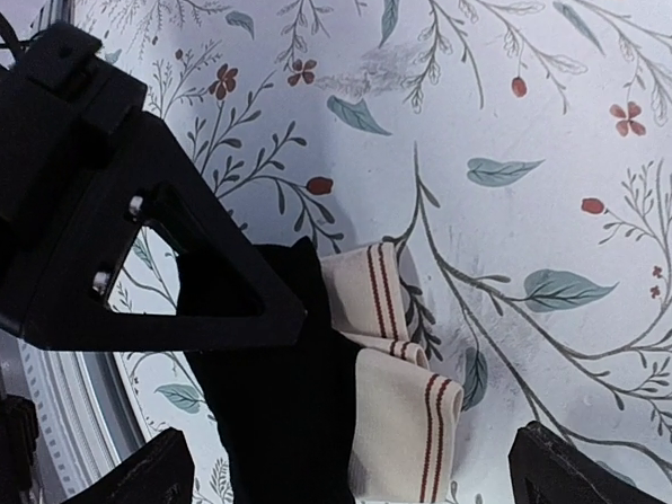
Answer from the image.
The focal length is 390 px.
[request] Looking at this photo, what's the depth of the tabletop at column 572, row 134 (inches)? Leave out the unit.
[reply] 4.3
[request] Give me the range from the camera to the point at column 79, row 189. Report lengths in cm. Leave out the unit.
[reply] 7.8
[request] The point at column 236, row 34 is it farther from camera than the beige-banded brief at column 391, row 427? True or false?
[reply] True.
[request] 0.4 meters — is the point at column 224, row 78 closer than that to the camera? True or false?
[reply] True.
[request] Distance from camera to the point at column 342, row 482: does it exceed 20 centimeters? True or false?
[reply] False.
